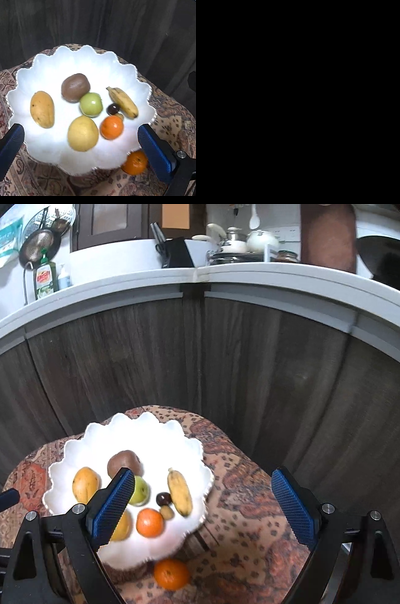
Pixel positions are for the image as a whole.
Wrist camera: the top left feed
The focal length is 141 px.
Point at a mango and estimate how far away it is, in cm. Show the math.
Position in the image: (42, 109)
Opposite edges: (29, 109), (54, 109)
Apparent size = 54 − 29 = 25 px
Real size ≈ 4.8 cm
Depth = focal length × real size ÷ apparent size = 141 × 4.8 ÷ 25 = 27.1 cm
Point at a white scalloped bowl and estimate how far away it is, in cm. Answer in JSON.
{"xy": [46, 69], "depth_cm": 32.0}
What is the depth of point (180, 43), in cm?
30.9
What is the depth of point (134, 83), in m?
0.30
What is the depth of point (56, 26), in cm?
43.9
